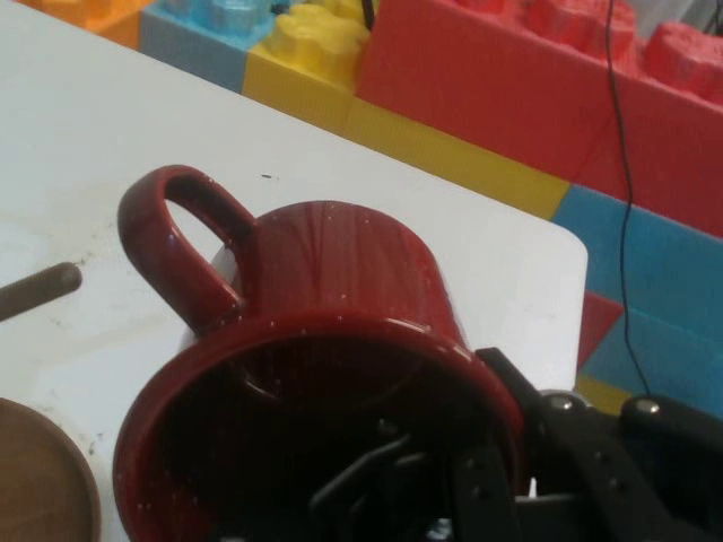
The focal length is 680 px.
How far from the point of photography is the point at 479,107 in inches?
33.57

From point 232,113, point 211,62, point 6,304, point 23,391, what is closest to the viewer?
point 6,304

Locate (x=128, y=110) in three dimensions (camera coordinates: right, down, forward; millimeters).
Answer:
(-193, -133, 569)

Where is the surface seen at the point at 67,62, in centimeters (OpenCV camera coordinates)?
(-25.4, -17.9, 59.5)

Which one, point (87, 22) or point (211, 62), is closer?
point (87, 22)

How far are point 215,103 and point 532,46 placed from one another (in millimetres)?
388

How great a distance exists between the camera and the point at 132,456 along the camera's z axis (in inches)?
5.33

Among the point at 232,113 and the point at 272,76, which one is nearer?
the point at 232,113

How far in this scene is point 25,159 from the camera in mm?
492

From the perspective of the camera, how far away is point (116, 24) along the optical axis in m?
0.80

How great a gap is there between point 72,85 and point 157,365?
0.984 feet

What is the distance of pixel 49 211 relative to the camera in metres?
0.46

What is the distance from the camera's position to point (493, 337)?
1.595 ft

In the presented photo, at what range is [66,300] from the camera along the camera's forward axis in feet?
1.35

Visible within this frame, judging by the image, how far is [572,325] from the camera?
51.6 centimetres

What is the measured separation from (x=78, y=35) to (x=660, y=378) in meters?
0.91

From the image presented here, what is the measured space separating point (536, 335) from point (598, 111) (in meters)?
0.43

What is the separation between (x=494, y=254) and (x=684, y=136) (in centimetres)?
39.4

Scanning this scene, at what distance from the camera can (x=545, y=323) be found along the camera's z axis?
0.51 metres

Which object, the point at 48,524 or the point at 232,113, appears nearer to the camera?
the point at 48,524

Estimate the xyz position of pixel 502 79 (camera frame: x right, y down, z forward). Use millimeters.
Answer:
(168, -229, 824)

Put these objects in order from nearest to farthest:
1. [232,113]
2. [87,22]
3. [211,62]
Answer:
1. [232,113]
2. [87,22]
3. [211,62]

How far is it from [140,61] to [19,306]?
485 millimetres
